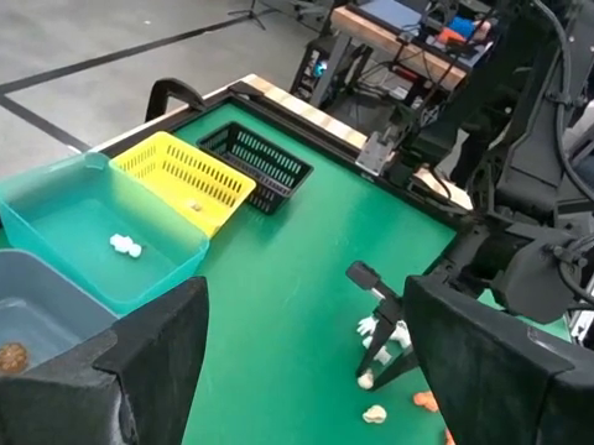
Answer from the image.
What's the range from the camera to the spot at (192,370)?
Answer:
about 8.9 cm
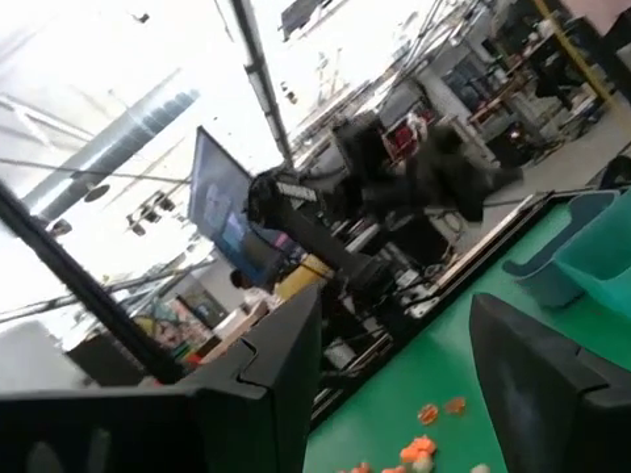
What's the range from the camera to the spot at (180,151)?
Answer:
about 405.7 cm
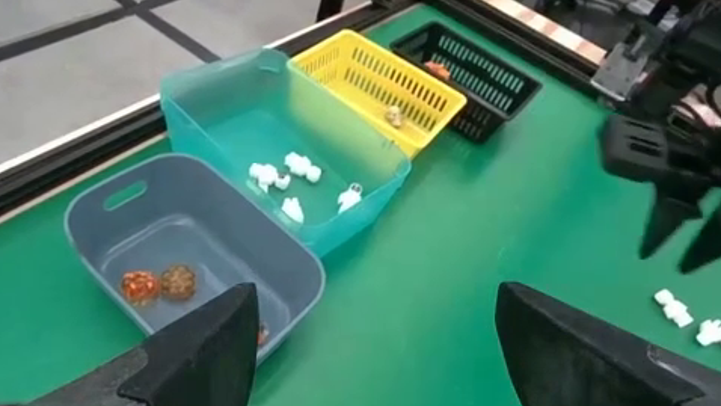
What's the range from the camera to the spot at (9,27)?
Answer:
about 159.9 cm
